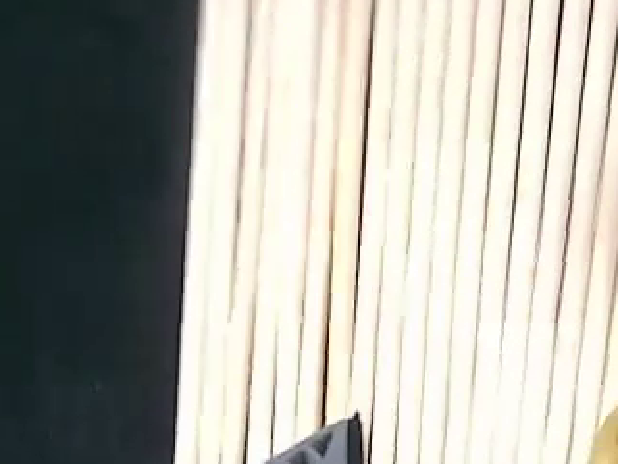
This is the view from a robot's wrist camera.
Where along the depth axis is pixel <395, 335>, counting from the camera?
A: 187 millimetres B: 98 millimetres C: 51 millimetres D: 27 millimetres
A
Where along the depth axis is pixel <253, 189>, counting from the camera?
A: 197 millimetres B: 373 millimetres C: 706 millimetres D: 104 millimetres
A
Where along the depth axis is pixel <461, 407>, counting from the camera?
A: 122 millimetres B: 80 millimetres C: 184 millimetres
C
Where along the depth axis is pixel <511, 41>, counting from the camera?
A: 183 millimetres B: 385 millimetres C: 265 millimetres
A
Where along the depth axis is pixel <131, 97>, counting from the camera?
A: 106 millimetres B: 55 millimetres C: 205 millimetres
C
Where along the depth axis is pixel <428, 245>, counting from the camera?
A: 117 millimetres B: 186 millimetres C: 297 millimetres
B
